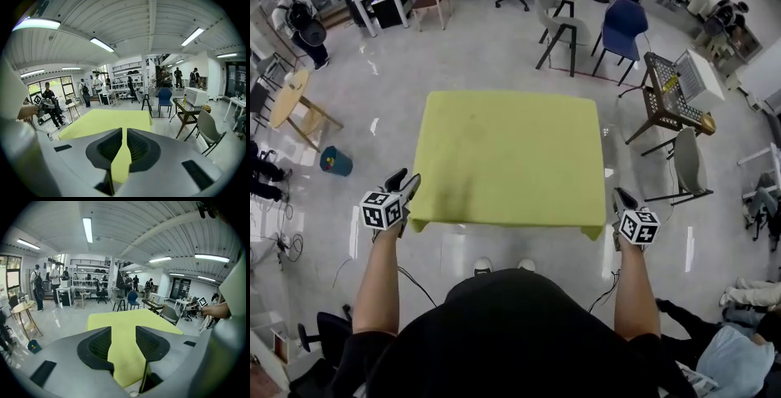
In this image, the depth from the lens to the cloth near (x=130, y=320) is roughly 2.3 ft.
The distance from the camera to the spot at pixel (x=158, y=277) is 19.4 ft.
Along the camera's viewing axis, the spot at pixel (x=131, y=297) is 9.7 ft out.
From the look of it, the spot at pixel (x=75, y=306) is 8.3 ft from the camera.
